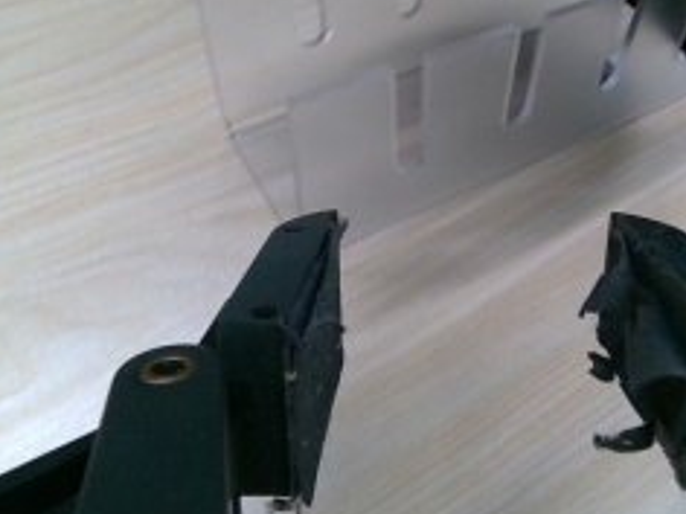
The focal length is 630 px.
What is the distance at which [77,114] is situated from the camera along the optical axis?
9.53 inches

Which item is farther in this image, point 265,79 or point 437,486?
point 265,79

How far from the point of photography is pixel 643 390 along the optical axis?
0.080 meters

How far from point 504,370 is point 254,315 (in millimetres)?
119

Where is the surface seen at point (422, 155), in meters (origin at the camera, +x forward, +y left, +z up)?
(0.188, -0.024, 0.031)

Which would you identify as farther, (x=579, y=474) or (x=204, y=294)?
(x=204, y=294)

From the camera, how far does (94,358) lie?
188mm

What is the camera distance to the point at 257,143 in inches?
9.09

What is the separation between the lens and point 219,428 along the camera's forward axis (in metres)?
0.064

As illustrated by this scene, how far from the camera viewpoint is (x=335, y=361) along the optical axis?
0.103 metres

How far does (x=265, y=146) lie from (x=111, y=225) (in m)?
0.057

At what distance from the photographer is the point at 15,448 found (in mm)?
174

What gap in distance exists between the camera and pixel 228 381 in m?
0.078

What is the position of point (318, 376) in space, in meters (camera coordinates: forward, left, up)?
(0.089, 0.003, -0.016)

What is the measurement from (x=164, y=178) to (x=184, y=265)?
3.7 cm

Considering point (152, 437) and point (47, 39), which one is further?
point (47, 39)

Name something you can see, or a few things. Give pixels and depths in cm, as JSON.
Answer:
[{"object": "rack", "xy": [446, 88], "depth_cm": 16.8}]

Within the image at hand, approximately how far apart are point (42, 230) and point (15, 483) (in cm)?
15.9
